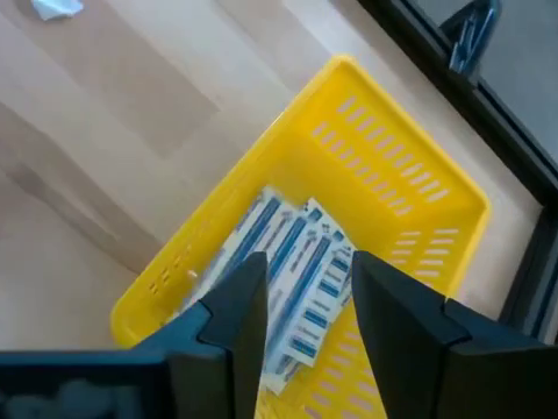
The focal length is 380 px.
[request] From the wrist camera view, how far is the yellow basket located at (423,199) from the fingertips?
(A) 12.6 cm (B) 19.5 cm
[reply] (A)
